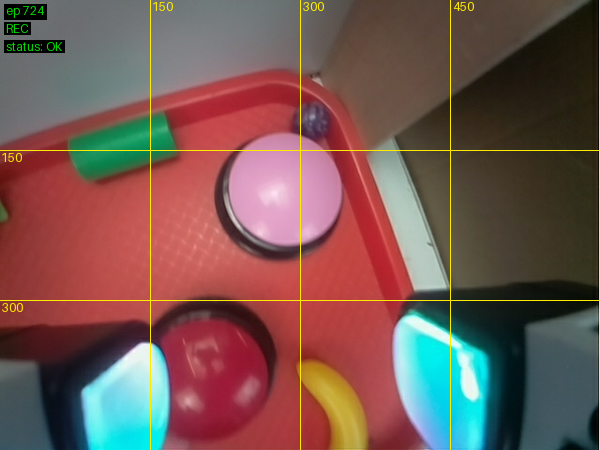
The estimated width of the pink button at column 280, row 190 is 0.07 m.
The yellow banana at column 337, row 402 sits 0.19 m from the camera.
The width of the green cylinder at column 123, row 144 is 0.03 m.
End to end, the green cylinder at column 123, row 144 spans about 0.06 m.
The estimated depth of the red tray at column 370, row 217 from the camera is 0.22 m.
